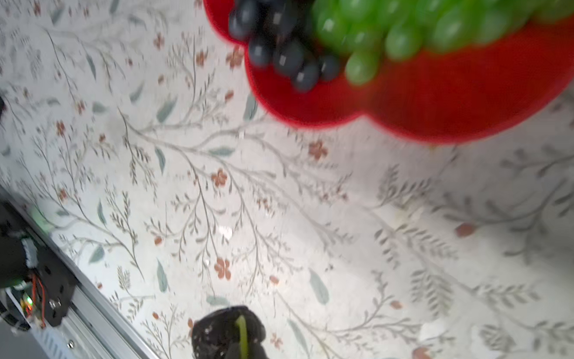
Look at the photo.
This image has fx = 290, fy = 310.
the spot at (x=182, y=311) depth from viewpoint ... 26.1 centimeters
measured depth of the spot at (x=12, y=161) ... 37.5 centimeters
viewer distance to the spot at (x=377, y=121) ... 16.0 centimeters
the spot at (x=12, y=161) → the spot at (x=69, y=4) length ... 22.3 centimeters
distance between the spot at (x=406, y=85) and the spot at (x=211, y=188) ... 16.3 centimeters
